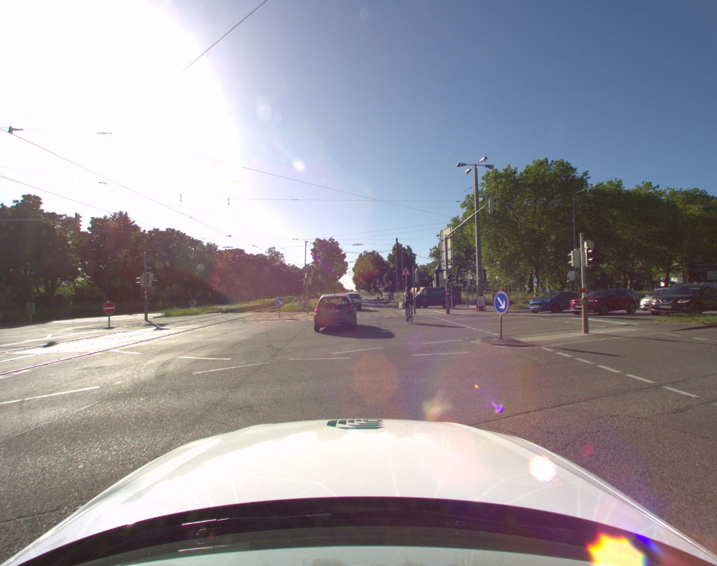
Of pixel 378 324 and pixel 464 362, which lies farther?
pixel 378 324

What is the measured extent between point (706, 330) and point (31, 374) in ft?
59.6

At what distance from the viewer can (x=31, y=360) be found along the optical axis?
8.04 metres

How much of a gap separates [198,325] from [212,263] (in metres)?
54.3

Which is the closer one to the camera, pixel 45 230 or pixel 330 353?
pixel 330 353

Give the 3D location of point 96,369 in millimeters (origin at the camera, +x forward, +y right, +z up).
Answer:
(6789, -5352, -1752)

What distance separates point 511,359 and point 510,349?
1314 millimetres

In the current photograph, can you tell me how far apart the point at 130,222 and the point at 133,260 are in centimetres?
2548

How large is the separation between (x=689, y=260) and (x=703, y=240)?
8.16m

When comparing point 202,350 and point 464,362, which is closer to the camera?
point 464,362

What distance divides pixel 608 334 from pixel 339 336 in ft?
27.5

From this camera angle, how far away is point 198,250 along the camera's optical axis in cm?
6757

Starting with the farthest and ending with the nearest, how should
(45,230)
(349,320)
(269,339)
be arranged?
(45,230) > (349,320) > (269,339)

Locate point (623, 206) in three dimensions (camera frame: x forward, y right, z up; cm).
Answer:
(4272, 3219, 916)

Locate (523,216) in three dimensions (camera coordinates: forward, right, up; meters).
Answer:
(45.93, 21.68, 8.62)

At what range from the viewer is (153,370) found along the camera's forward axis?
22.2ft

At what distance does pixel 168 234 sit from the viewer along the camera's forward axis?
5162 centimetres

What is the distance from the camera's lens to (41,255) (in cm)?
3053

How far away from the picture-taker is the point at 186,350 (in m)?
8.85

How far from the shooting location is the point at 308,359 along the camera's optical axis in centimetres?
756

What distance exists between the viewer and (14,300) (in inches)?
1654

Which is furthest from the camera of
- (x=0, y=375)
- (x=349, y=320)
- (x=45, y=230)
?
(x=45, y=230)

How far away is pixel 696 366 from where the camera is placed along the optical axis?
6413 millimetres
